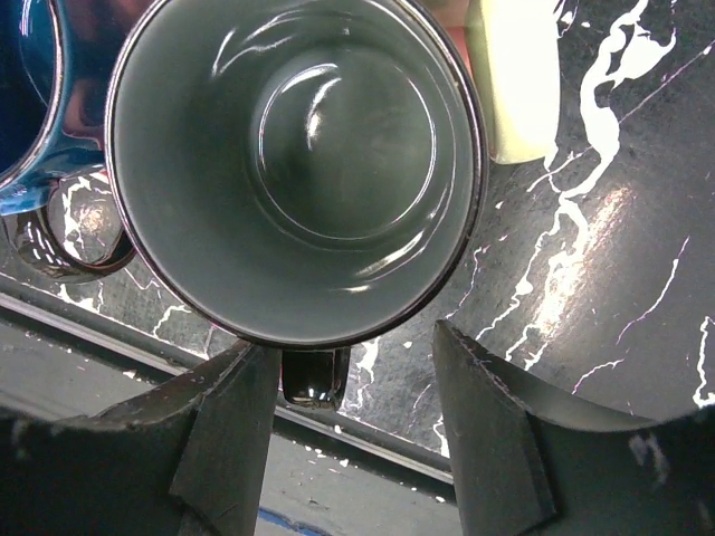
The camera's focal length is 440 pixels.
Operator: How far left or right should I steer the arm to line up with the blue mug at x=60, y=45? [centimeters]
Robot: 6.7 cm to the left to line up with the blue mug at x=60, y=45.
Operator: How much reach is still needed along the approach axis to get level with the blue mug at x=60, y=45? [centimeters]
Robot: 2.2 cm along the approach axis.
